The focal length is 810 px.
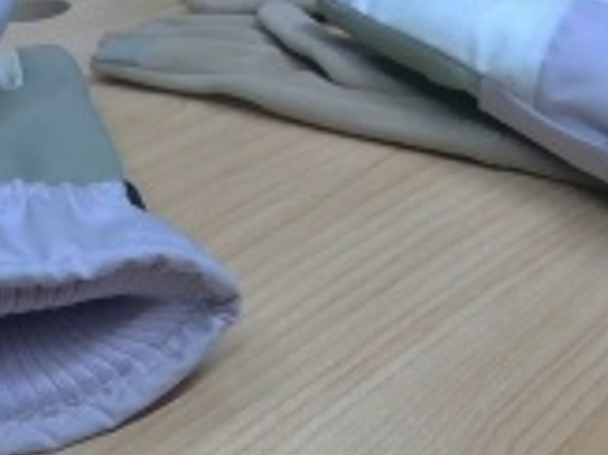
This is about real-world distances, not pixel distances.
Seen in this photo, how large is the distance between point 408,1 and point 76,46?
6.94 inches

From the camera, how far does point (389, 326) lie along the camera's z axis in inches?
8.34

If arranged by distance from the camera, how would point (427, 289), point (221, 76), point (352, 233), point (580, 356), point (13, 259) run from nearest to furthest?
point (13, 259) < point (580, 356) < point (427, 289) < point (352, 233) < point (221, 76)

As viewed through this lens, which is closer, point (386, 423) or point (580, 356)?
point (386, 423)

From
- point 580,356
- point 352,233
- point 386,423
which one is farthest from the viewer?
point 352,233

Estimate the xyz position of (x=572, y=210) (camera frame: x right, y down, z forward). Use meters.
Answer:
(0.087, -0.005, 0.269)

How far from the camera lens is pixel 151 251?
0.546 feet

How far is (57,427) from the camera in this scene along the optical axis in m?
0.172

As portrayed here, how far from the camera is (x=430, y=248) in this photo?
247 mm

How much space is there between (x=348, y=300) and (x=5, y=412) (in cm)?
9.5

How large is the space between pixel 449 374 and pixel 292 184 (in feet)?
0.345

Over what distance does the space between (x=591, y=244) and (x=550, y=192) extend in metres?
0.033

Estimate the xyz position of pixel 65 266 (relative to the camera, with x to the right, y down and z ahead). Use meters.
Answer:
(-0.048, 0.008, 0.158)

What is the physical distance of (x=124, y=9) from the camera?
45.5cm

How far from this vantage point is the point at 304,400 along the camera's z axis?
0.610 ft

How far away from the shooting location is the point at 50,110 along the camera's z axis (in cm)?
26.4

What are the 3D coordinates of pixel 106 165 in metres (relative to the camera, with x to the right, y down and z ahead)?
(-0.057, -0.018, 0.232)

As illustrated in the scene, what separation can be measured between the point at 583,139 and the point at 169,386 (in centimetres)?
15.4

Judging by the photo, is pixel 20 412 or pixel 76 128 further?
pixel 76 128

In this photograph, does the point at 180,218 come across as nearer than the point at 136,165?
Yes

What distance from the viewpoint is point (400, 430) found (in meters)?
0.179

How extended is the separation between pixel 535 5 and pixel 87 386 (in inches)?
8.06

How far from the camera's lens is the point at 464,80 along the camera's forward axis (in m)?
0.287
